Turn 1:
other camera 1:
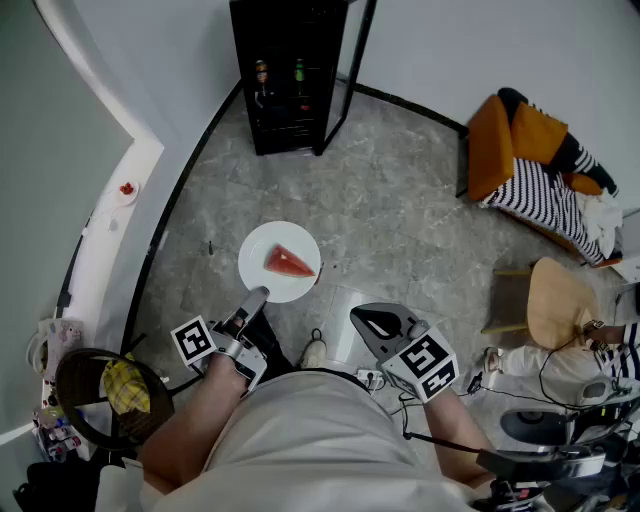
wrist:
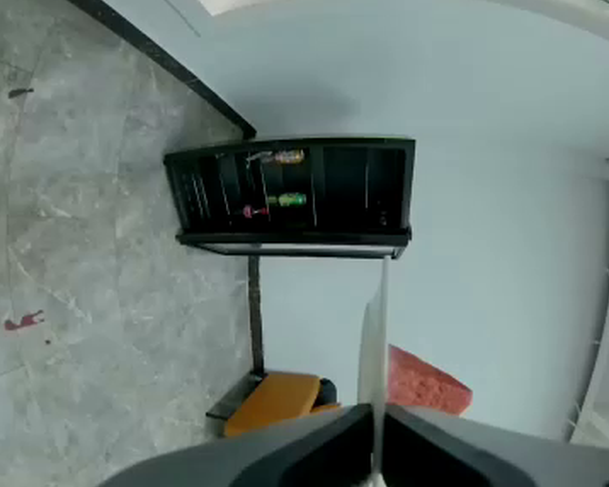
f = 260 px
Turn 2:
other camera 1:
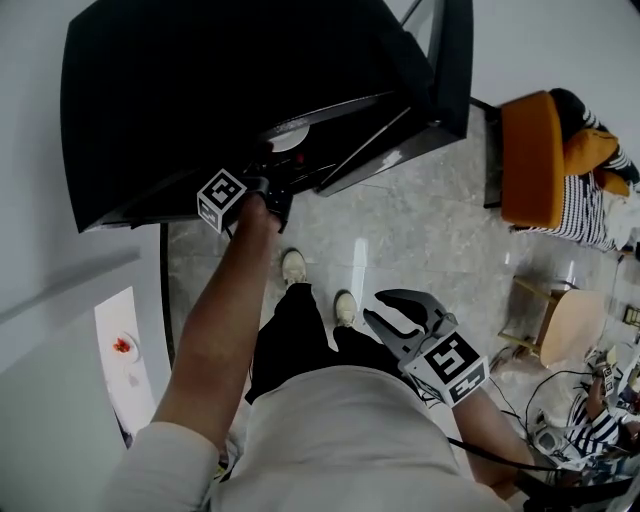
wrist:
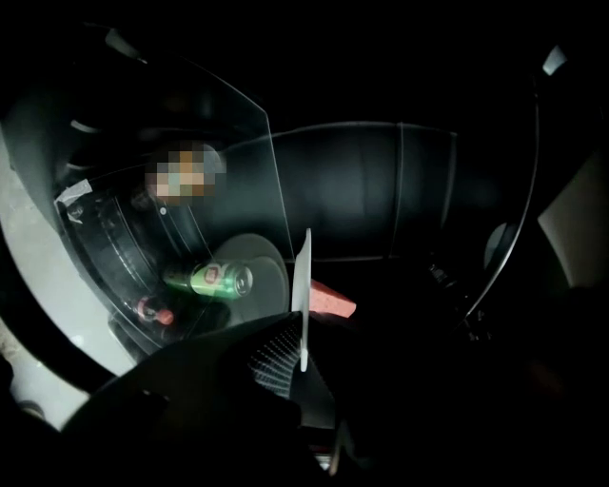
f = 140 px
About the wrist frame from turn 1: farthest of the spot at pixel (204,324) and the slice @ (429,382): The spot at pixel (204,324).
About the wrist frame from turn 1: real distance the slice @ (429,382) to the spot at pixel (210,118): 161 cm.
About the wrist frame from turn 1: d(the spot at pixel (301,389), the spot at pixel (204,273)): 97 cm.
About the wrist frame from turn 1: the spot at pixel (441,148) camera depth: 143 cm.
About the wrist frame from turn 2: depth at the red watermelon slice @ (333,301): 15 cm.
